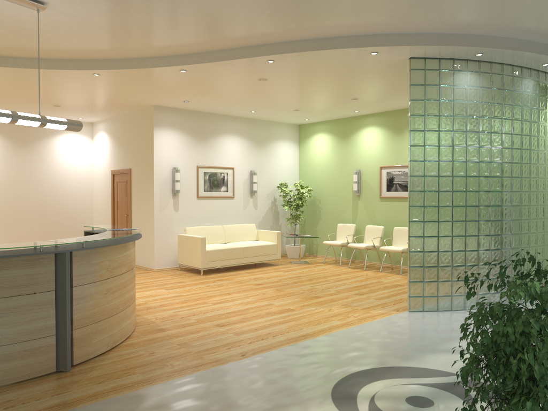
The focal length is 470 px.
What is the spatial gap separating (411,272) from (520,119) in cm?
269

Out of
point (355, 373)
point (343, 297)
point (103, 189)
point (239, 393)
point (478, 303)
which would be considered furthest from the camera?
point (103, 189)

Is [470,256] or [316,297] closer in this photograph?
[470,256]

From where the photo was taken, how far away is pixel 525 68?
6.70 m

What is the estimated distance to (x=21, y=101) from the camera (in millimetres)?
9194

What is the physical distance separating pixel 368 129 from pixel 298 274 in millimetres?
3731

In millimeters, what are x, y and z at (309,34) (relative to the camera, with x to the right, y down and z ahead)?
(425, -2074, 5756)

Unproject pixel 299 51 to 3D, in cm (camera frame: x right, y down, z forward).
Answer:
(32, -194, 598)

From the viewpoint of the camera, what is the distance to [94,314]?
4.51 meters

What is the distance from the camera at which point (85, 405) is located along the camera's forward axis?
3508 mm

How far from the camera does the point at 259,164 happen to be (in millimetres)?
11373

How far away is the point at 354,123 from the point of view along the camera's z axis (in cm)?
1090

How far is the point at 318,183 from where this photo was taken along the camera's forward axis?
1176 cm

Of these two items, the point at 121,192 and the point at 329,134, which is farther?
the point at 329,134

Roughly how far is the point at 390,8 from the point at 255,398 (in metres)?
4.01

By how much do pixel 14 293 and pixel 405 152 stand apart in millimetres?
7955

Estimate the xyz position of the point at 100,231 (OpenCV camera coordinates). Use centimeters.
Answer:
(-227, 34, 621)

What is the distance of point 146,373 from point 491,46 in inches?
211

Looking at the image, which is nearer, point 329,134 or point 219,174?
point 219,174

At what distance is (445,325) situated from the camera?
18.5 ft

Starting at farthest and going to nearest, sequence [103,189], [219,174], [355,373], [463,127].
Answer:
1. [103,189]
2. [219,174]
3. [463,127]
4. [355,373]

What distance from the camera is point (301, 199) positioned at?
11.8m

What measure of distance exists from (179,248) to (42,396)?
6.03 metres
